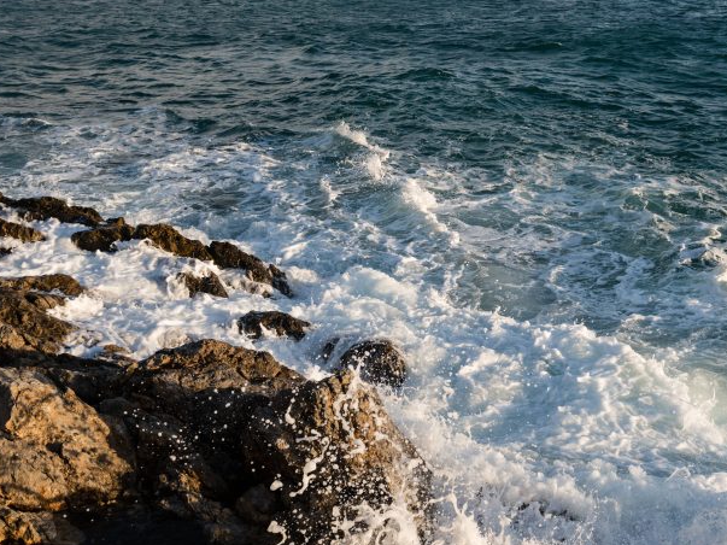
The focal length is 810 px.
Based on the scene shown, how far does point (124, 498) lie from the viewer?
8361mm

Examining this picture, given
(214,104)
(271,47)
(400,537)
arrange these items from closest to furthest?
(400,537) → (214,104) → (271,47)

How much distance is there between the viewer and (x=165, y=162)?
22.1 metres

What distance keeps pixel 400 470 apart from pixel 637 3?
57.2 meters

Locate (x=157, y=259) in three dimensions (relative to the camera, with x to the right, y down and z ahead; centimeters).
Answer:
(-367, -25, 1513)

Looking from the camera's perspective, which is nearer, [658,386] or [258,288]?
[658,386]

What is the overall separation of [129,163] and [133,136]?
2673 mm

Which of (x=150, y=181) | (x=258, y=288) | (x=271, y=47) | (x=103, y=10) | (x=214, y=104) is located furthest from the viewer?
(x=103, y=10)

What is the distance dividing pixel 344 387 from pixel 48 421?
2919mm

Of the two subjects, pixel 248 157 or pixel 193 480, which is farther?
pixel 248 157

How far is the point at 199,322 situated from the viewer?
1323 centimetres

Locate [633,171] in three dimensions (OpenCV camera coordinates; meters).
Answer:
(6.90, -2.57, 19.95)

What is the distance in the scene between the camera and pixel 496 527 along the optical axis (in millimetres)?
8433

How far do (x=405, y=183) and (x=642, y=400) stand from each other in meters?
10.2

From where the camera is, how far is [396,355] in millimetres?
11942

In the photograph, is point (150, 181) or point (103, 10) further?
point (103, 10)

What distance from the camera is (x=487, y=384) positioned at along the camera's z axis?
1150 cm

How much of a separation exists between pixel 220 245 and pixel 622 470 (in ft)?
28.5

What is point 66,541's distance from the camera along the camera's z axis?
767cm

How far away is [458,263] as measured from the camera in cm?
1552

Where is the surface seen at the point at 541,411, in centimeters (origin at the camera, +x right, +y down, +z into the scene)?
(242, 187, 1082)

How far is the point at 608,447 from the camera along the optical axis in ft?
32.6

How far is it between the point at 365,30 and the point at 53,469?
3854 centimetres
